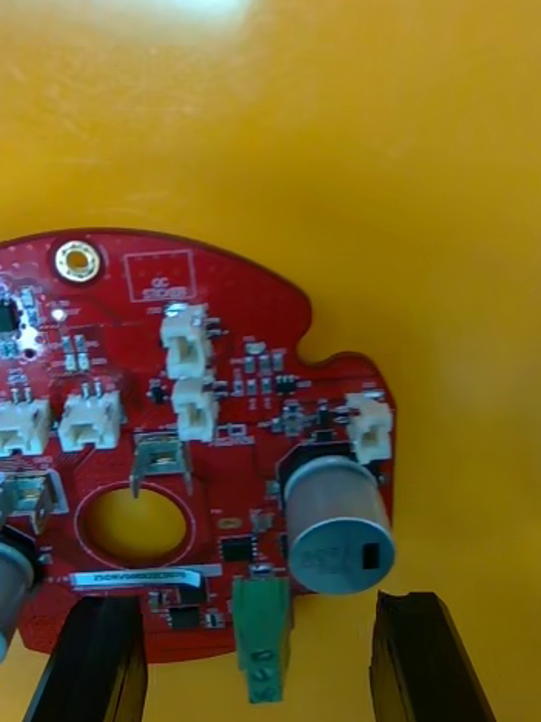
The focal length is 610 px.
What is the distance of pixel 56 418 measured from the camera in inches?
3.93

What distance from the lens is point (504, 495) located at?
0.118 meters

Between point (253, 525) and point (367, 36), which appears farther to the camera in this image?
point (253, 525)

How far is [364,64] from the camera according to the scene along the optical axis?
9.1 cm

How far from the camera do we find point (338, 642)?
0.128m

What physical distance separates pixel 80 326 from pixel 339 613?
78mm

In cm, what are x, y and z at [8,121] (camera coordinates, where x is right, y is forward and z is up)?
(-4.1, 9.1, 3.7)

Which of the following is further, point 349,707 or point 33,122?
point 349,707

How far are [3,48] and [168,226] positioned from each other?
0.117 ft

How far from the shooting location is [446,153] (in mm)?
96

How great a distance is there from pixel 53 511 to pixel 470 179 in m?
0.092

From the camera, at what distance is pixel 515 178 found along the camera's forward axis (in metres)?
0.097

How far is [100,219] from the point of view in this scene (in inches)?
3.81

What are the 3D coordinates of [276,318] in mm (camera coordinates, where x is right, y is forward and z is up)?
(1, 93, 7)

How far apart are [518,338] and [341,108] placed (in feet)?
0.164

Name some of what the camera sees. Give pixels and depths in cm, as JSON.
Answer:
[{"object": "circuit board", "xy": [137, 434], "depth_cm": 10.2}]

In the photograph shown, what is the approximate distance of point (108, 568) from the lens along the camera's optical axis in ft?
0.378
